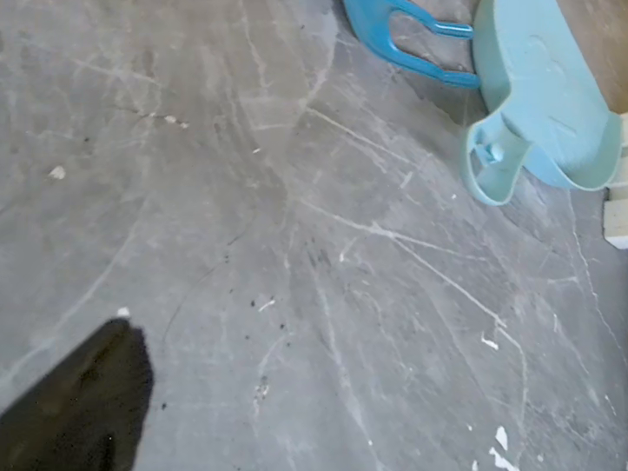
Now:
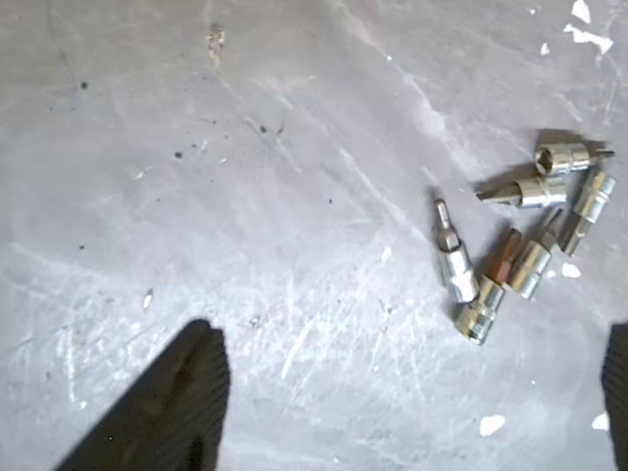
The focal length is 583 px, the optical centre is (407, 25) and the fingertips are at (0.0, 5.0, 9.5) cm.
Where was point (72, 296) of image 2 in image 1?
out of view
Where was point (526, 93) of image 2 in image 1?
out of view
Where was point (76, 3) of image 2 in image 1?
[184, 332]
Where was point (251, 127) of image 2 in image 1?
out of view
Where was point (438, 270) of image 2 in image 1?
out of view
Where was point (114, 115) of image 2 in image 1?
[173, 440]
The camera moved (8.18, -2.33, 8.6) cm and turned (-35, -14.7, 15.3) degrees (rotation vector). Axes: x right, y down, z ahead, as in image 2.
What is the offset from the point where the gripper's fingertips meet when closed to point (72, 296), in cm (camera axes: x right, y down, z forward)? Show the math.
Same point in image 1: out of view, so can't triangulate
Depth by eye: about 16.2 cm
Right of the camera: about -9.3 cm
Down from the camera: about 7.1 cm
Offset = (right, down, depth) - fingertips = (-9.3, 7.1, 16.2) - (0.0, 5.0, 9.5) = (-9.3, 2.1, 6.7) cm
Would the fingertips close on that exact spot? no
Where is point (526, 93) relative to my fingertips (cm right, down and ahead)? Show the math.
Same point in image 1: out of view, so can't triangulate
Depth by eye: about 21.9 cm
Right of the camera: about 4.5 cm
Down from the camera: about 2.4 cm
Offset = (right, down, depth) - fingertips = (4.5, 2.4, 21.9) - (0.0, 5.0, 9.5) = (4.5, -2.6, 12.4) cm
Would the fingertips close on that exact spot? no
